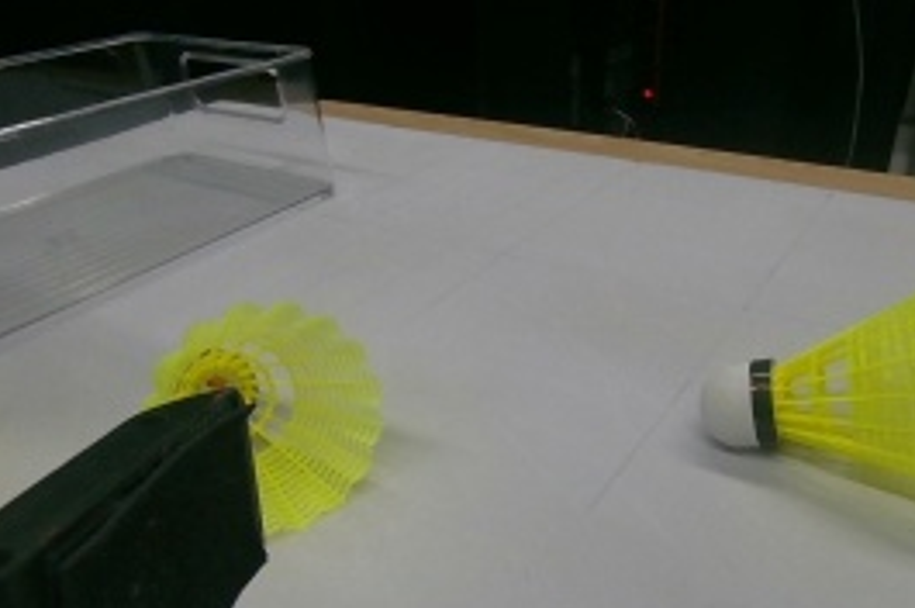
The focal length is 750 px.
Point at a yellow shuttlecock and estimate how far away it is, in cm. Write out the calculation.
Position in the image: (274, 350)
Opposite edges: (209, 322), (352, 482)
Span in pixels = √((352 − 209)² + (482 − 322)²) = 215 px
Physical span ≈ 6.0 cm
Depth = focal length × physical span / span in pixels = 750 × 6.0 / 215 = 20.9 cm
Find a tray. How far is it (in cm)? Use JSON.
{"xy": [53, 167], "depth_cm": 30.4}
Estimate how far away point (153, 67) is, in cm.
45.3
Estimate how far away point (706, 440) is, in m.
0.240
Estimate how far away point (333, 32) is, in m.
1.278
